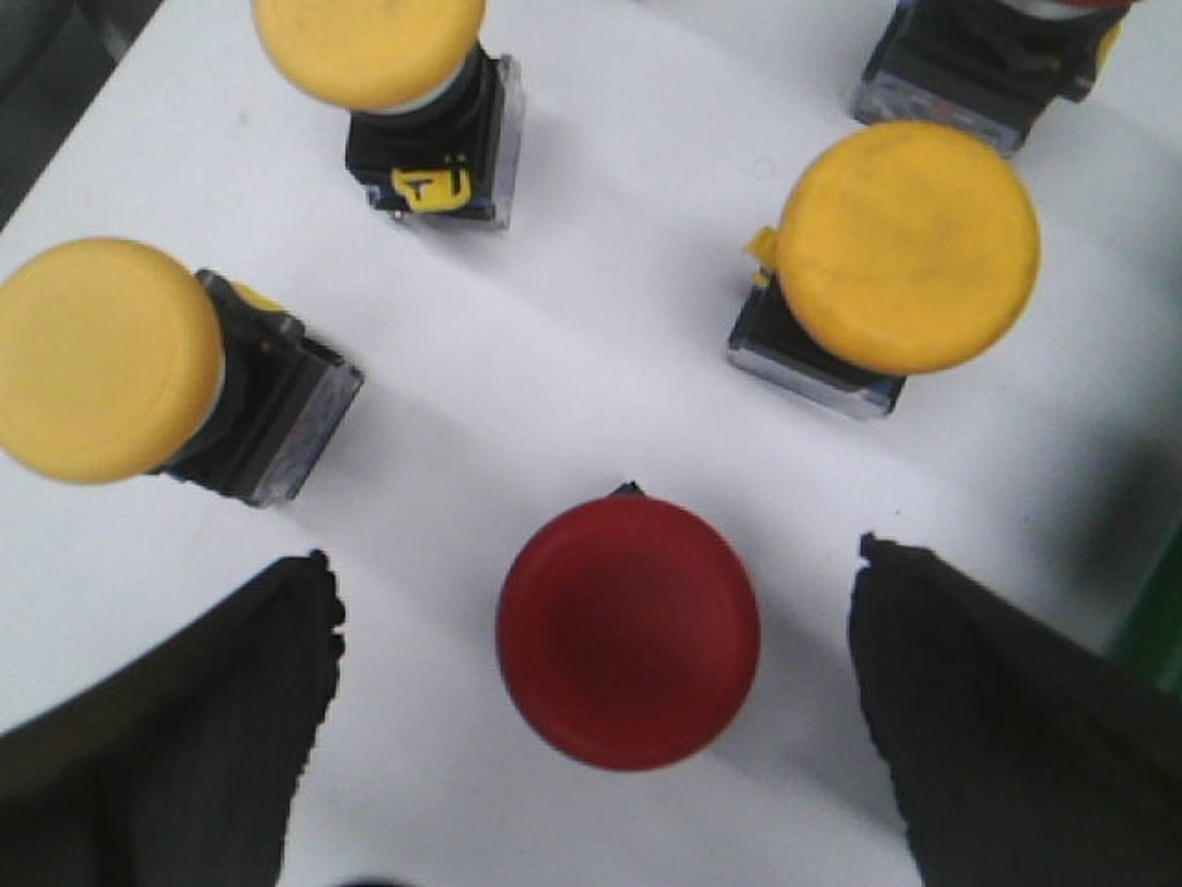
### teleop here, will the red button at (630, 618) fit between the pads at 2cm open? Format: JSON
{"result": false}

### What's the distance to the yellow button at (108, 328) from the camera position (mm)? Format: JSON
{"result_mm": 139}

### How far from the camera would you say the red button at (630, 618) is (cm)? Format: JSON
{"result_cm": 13.1}

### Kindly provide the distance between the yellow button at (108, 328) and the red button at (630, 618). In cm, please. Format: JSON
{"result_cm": 9.0}

